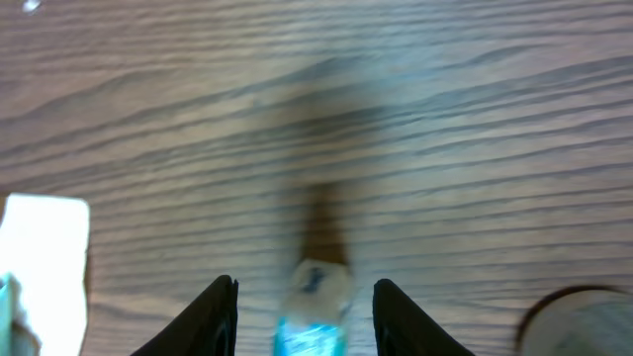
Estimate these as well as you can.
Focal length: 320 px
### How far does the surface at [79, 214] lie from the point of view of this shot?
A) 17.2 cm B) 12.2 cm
A) 17.2 cm

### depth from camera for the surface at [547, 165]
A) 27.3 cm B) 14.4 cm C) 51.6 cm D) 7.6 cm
B) 14.4 cm

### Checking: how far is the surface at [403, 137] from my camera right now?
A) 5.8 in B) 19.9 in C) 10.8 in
A) 5.8 in

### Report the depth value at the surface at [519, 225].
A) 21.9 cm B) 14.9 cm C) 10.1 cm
B) 14.9 cm

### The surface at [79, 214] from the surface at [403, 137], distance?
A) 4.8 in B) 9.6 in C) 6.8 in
C) 6.8 in

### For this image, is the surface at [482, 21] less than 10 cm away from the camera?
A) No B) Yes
A) No

